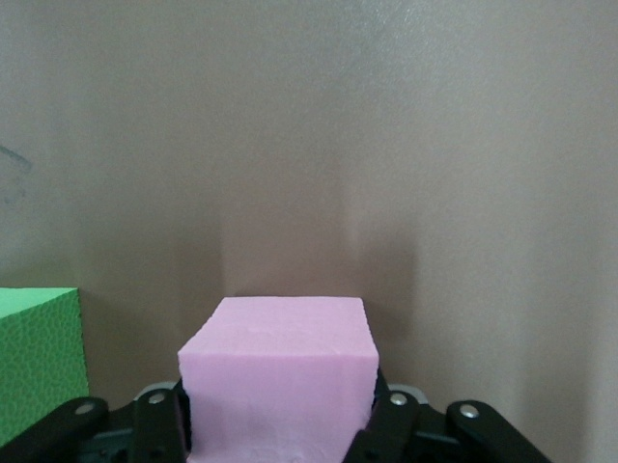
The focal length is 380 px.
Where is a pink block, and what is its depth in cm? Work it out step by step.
Location: (280, 370)
Edge pixels: (182, 380), (375, 380)
Apparent size = 375 - 182 = 193 px
Real size ~ 5.9 cm
Distance = focal length * real size / apparent size = 380 * 5.9 / 193 = 11.6 cm
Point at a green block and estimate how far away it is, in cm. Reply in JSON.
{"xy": [42, 346], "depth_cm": 15.7}
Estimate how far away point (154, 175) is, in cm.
16.8
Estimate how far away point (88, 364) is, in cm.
18.3
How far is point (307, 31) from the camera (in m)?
0.156
